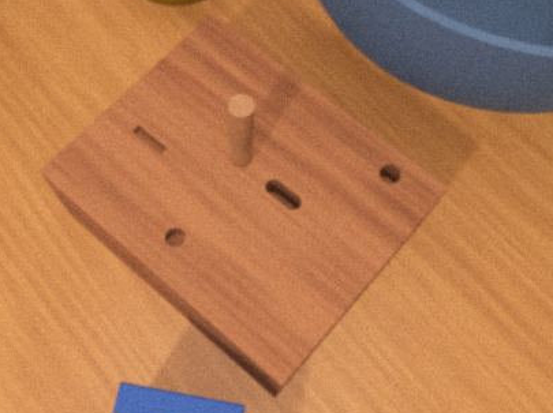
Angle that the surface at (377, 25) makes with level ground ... 84 deg
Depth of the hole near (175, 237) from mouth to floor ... 0.7 cm
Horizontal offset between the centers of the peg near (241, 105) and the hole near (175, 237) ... 4.5 cm
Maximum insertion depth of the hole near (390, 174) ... 1.2 cm
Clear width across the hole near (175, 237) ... 0.8 cm
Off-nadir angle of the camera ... 23 deg
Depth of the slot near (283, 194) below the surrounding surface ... 1.4 cm
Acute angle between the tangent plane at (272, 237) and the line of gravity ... 90 deg
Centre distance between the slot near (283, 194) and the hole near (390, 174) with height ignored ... 4.6 cm
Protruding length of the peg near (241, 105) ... 4.2 cm
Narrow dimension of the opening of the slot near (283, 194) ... 0.7 cm
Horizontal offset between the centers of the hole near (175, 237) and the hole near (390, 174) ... 9.4 cm
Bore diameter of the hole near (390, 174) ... 0.9 cm
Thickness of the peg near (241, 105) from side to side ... 1.0 cm
